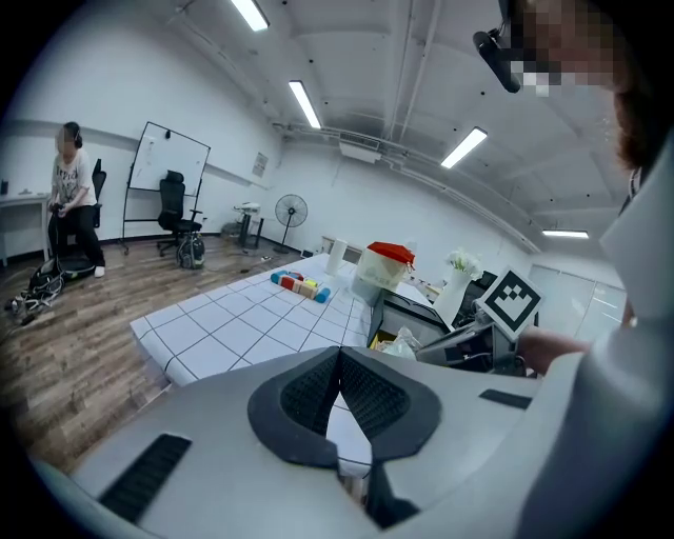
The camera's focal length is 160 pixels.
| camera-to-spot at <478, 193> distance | 2.99 metres |
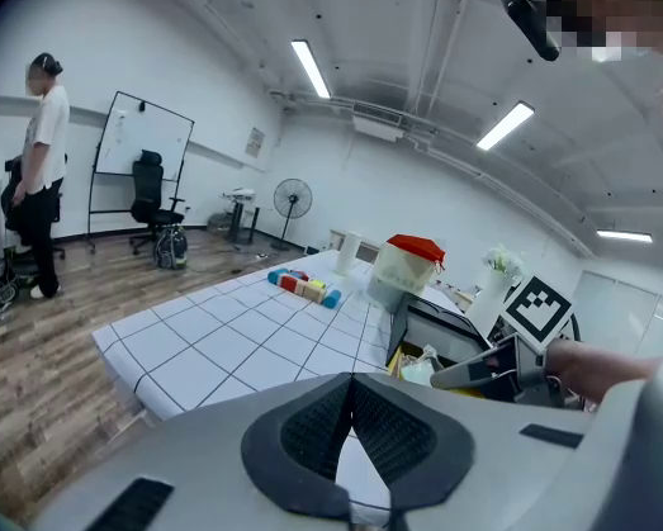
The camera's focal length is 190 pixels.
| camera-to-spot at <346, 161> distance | 3.84 metres |
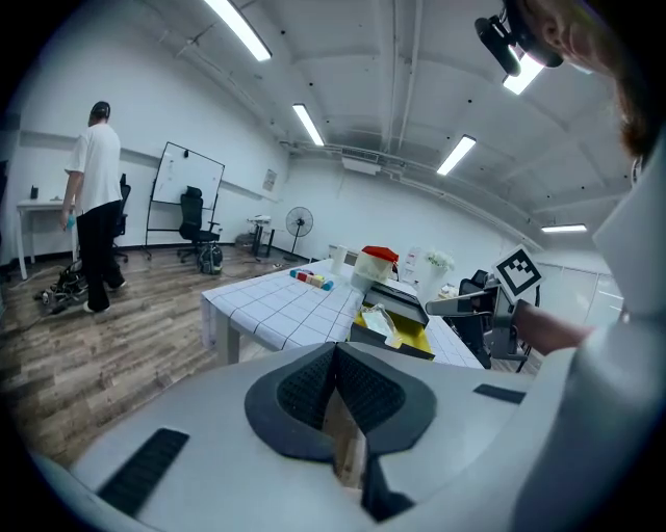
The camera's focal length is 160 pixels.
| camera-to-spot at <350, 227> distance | 4.14 metres |
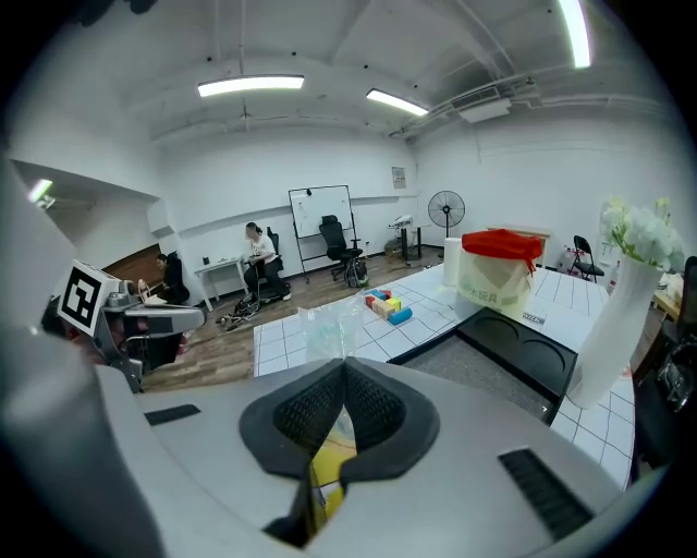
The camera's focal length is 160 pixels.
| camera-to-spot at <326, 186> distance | 3.05 metres |
